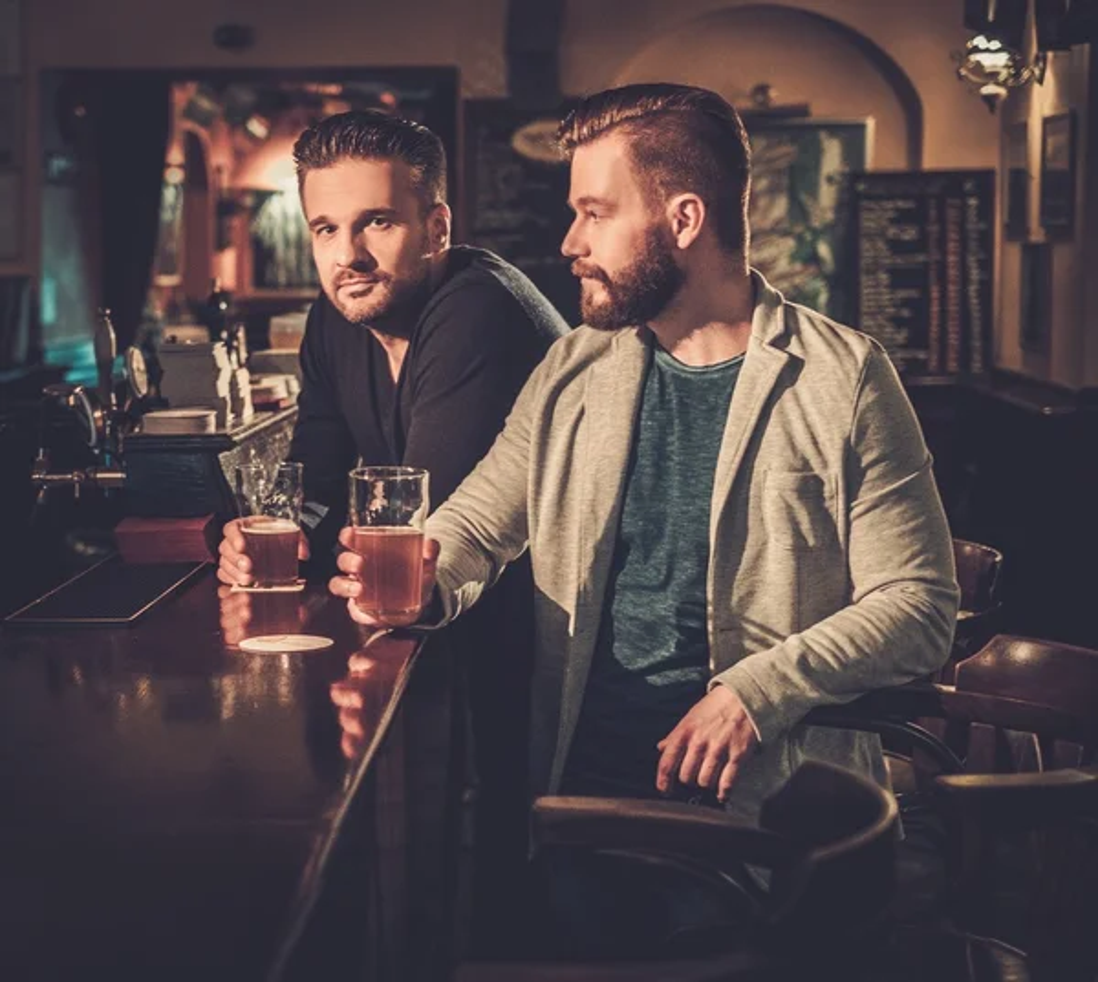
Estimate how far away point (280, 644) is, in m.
2.337
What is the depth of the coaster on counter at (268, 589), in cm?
273.0
